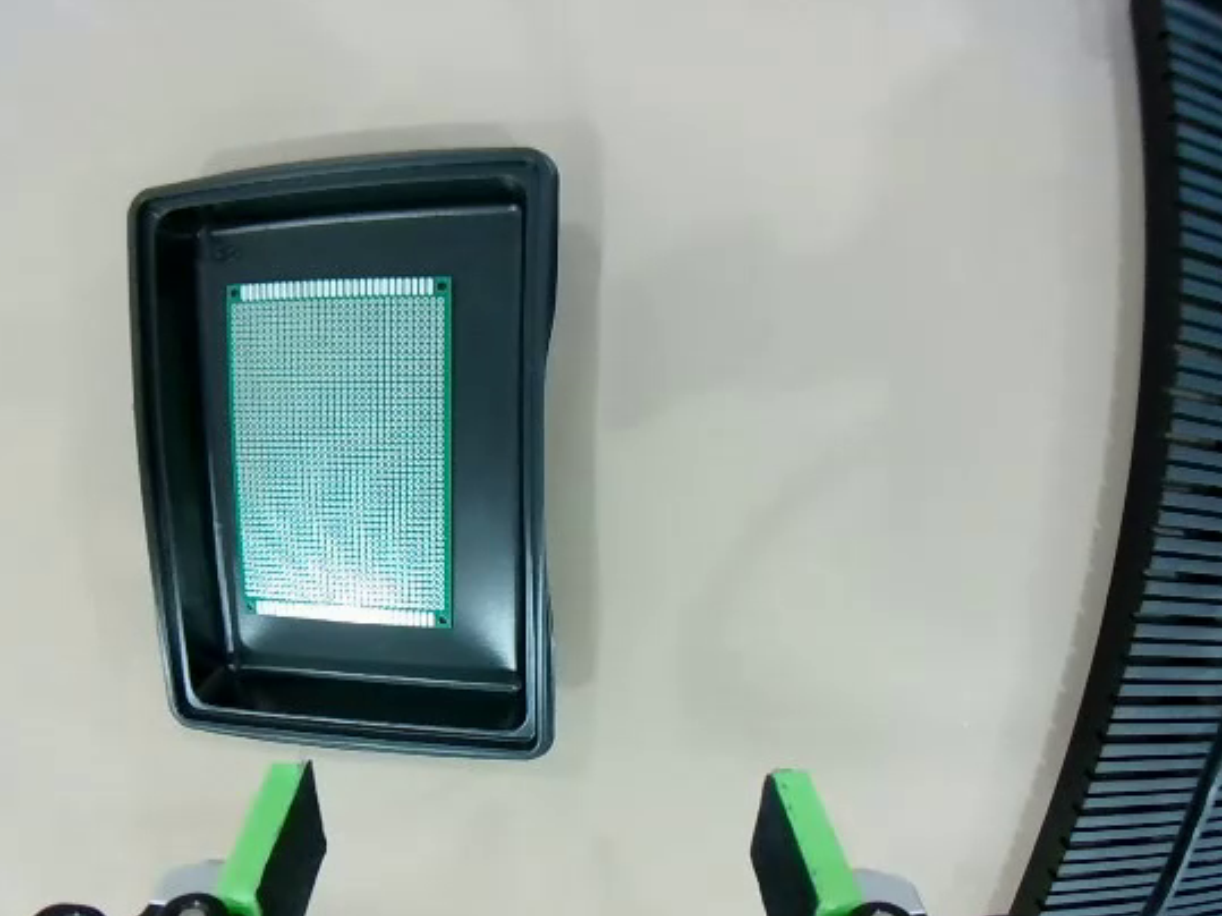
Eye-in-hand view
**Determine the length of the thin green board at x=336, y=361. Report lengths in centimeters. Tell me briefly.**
12.0 cm end to end.

